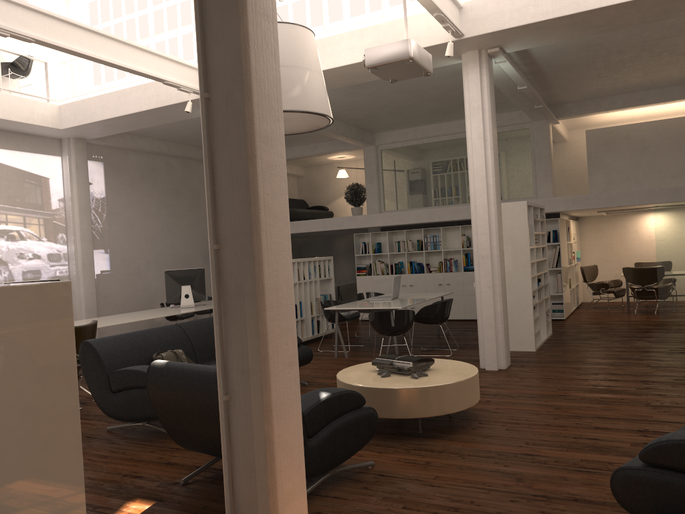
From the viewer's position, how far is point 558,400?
730 centimetres

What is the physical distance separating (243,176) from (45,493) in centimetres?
208

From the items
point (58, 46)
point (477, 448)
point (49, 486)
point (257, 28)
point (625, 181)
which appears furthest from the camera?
point (625, 181)

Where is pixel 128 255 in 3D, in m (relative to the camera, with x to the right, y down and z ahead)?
(-5.53, -0.04, 15.36)

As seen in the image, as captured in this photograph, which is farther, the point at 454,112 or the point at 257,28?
the point at 454,112

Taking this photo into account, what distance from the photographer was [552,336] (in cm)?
1211

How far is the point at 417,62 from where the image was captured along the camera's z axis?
21.2 feet

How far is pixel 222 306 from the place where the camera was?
3737 mm

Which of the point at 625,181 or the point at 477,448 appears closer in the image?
the point at 477,448

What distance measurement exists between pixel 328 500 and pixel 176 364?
1.68 meters

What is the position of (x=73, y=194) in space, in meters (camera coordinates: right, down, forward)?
(-6.19, -1.44, 13.67)

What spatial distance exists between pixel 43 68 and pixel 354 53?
810 centimetres

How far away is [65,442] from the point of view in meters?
3.33

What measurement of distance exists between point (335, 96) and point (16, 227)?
737cm

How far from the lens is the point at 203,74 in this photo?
3710mm

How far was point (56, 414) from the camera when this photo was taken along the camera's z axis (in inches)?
130

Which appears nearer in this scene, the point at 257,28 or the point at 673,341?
the point at 257,28

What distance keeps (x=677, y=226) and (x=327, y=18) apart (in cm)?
889

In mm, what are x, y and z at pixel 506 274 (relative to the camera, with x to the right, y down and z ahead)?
(2996, 311, 10823)

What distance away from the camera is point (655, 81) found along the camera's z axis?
1308cm

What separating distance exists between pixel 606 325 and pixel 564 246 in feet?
8.17

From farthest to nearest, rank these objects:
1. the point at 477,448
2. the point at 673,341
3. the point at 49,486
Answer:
the point at 673,341 > the point at 477,448 > the point at 49,486

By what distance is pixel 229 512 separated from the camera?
3768 millimetres
